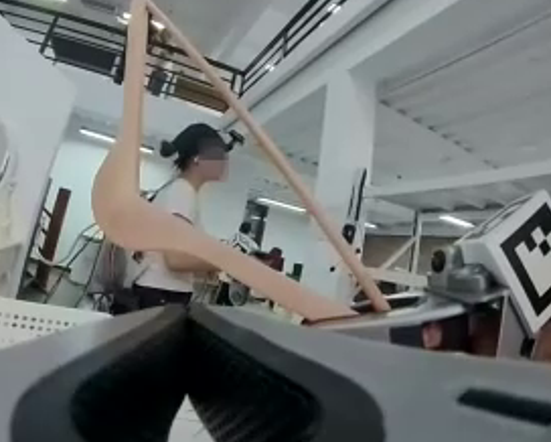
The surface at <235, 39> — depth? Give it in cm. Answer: 552.0 cm
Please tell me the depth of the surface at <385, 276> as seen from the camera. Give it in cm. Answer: 168.2 cm
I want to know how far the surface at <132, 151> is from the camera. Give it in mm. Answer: 216 mm
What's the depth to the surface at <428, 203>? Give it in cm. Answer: 187.5 cm
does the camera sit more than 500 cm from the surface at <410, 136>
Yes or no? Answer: no
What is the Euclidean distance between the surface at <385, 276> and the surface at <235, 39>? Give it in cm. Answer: 565.9 cm
